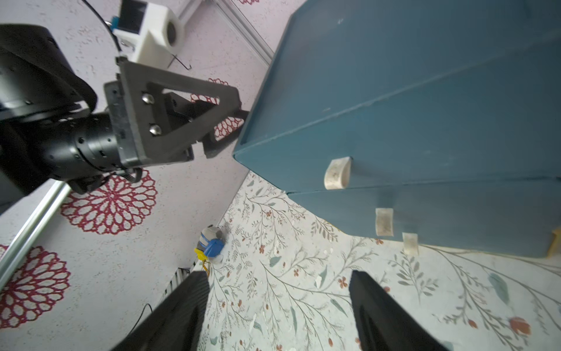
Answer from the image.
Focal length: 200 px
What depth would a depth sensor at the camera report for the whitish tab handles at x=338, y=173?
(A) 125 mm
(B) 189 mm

A

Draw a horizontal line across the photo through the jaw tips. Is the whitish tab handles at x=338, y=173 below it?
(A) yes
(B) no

B

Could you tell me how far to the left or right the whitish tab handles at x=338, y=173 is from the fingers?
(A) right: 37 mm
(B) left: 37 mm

A

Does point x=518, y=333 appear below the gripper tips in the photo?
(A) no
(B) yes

B

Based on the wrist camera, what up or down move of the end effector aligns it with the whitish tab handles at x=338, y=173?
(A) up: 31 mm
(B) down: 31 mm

A

